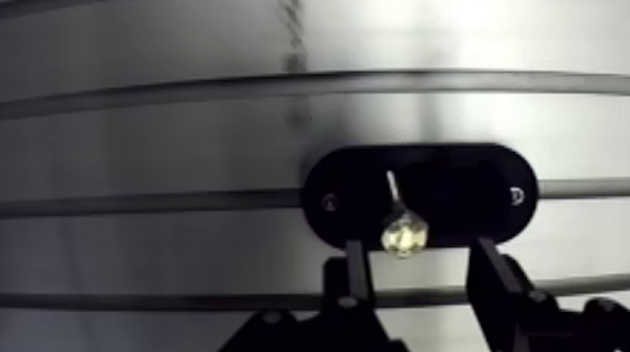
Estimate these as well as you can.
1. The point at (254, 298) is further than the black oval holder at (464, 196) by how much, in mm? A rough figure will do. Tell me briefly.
Just about 35 mm.
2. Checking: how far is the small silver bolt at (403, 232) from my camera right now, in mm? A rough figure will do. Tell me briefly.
194 mm.
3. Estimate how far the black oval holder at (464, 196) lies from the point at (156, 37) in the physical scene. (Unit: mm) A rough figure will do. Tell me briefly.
The distance is about 150 mm.
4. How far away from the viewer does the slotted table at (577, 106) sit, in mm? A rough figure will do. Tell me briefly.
232 mm.
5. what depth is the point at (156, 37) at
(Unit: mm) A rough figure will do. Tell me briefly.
The point at (156, 37) sits about 232 mm away.
